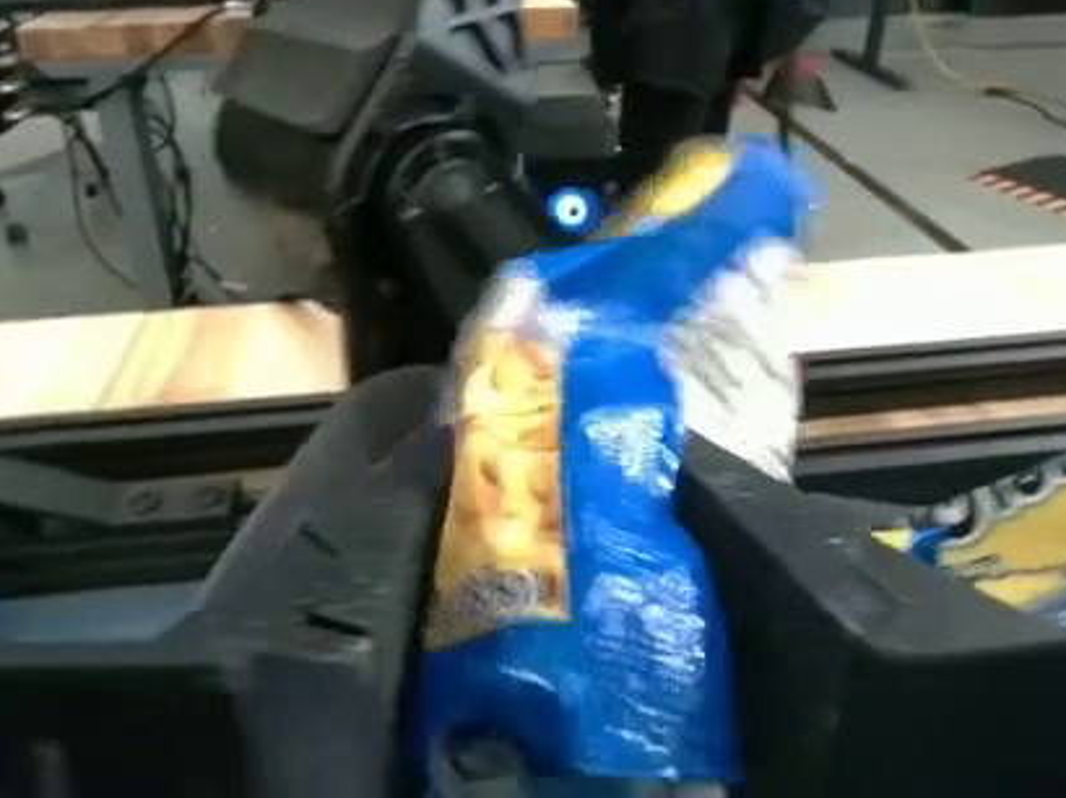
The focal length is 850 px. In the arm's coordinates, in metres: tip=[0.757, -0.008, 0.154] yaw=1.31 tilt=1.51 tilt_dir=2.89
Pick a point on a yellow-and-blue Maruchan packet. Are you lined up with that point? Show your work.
Yellow-and-blue Maruchan packet: at (614, 422)
Spot straight below the gripper: (570, 471)
Gap right in the image: about 0.003 m
Gap up in the image: about -0.014 m (measured parallel to the ground, though from here the point appears above the landing spot)
Image right, in the arm's axes = (cos(yaw), sin(yaw)) = (cos(1.31), sin(1.31)) = (0.258, 0.966)
Image up, in the arm's axes = (-sin(yaw), cos(yaw)) = (-0.966, 0.258)
Move = gap right * image right + gap up * image up = 0.003 * (0.258, 0.966) + (-0.014) * (-0.966, 0.258) = (0.014, -0.001) m
New position = tip + move = (0.757, -0.008) + (0.014, -0.001) = (0.771, -0.009) m
Length of the move = sqrt(0.014^2 + (-0.001)^2) = 0.014 m
Lined up (within 0.02 m)? 0.014 < 0.02, so yes
